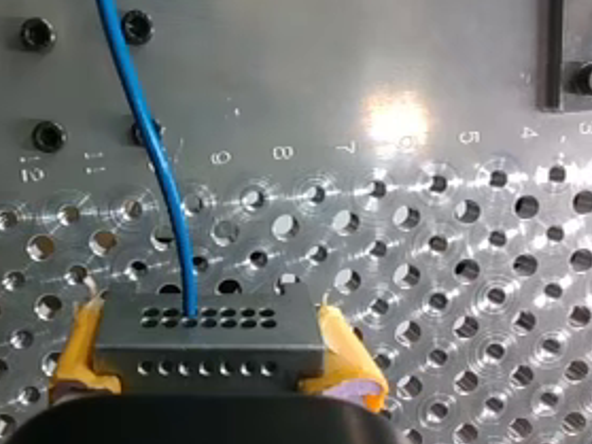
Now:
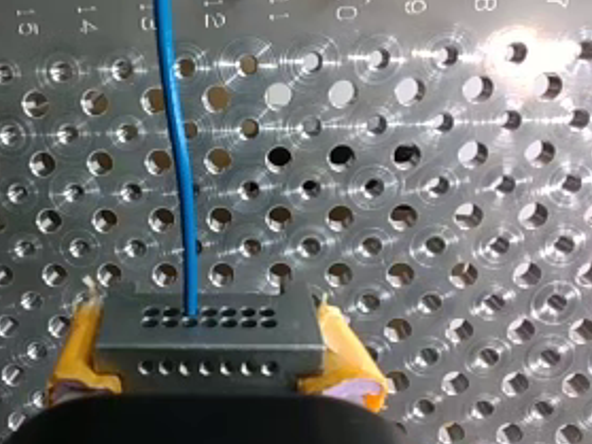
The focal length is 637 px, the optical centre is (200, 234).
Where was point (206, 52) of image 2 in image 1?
[28, 205]
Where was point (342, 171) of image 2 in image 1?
hidden
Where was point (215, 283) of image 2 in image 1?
hidden
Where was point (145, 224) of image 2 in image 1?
out of view
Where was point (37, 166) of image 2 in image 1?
out of view
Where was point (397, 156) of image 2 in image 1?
[222, 290]
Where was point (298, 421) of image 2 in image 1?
on the gripper
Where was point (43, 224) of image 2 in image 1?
out of view
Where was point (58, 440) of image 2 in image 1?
on the gripper
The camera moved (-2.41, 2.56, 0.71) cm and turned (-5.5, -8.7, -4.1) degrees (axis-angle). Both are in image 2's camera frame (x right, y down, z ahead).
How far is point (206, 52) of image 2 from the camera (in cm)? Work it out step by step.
Match in image 1: (28, 205)
Lens distortion: small
Without the rotation = (28, 205) rotated by (5.5, 8.7, 4.1) degrees = (132, 136)
Parallax in y = 136 - 52 = 84 px
Pixels from centre = 136 - 234 = -98 px
Depth = (focal length * move down - pixels from centre * move ahead) / parallax = (637 * 2.56 - (-98) * 0.71) / 84 = (1630.72 - (-69.58)) / 84 = 1700.3 / 84 = 20.2 cm
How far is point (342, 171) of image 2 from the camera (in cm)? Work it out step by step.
Match in image 1: hidden, so can't triangulate
Depth by eye ≈ 20.8 cm
